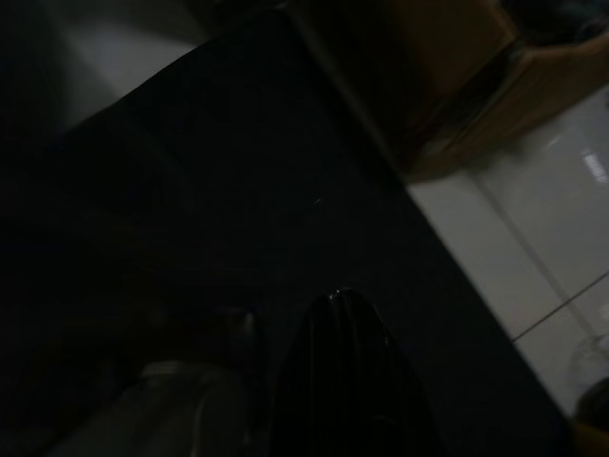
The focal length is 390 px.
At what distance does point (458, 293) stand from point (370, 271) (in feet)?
0.493

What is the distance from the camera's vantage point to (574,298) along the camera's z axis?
0.643 metres

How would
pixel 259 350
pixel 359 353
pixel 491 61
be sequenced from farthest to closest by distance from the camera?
pixel 259 350
pixel 491 61
pixel 359 353

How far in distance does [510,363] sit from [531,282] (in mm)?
139

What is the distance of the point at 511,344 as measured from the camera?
62.4 cm

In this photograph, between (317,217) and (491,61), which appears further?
(317,217)

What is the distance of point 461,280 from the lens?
0.639 m

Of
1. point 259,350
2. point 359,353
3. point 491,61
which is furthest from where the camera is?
point 259,350

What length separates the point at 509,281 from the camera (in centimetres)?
64.4

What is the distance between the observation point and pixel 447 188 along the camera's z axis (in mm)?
665

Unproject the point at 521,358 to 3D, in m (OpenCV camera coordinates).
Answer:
(0.354, 0.219, 0.621)

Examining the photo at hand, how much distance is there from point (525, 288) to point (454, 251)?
13.4 cm

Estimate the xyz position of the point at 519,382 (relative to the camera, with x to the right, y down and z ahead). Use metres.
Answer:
(0.345, 0.254, 0.614)

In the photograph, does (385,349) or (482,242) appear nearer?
(385,349)

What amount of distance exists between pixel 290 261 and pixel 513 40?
0.431 meters

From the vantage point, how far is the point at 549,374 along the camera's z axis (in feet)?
2.038

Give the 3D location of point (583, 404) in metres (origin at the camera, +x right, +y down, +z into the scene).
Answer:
(0.448, 0.289, 0.614)

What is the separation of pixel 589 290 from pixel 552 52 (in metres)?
0.476

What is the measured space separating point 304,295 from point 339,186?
0.194 m

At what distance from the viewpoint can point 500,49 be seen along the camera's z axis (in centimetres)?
32.7

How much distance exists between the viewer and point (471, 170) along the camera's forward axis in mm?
672

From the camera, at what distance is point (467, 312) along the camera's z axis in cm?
63.1

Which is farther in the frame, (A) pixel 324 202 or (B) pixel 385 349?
(A) pixel 324 202
